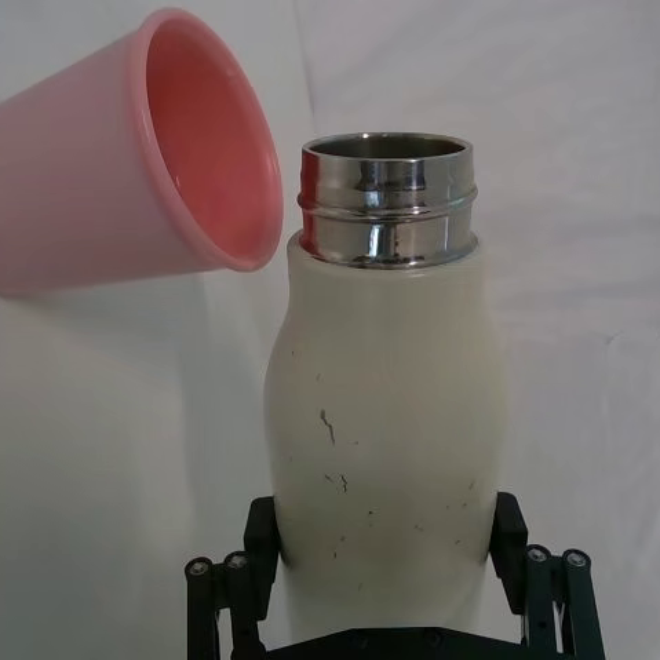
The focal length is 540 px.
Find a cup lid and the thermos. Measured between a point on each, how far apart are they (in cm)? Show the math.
Cup lid: pixel (97, 179), depth ~ 12.1 cm
Thermos: pixel (387, 441), depth ~ 12.2 cm
Difference in the image plane ~ 8.8 cm
Depth difference = 12.2 - 12.1 = 0.1 cm
Straight-line distance = sqrt(difference in the image plane**2 + depth difference**2) = sqrt(8.8**2 + 0.1**2) = 8.8 cm
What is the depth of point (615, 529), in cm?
42.2
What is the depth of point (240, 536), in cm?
26.8
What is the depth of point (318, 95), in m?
0.48
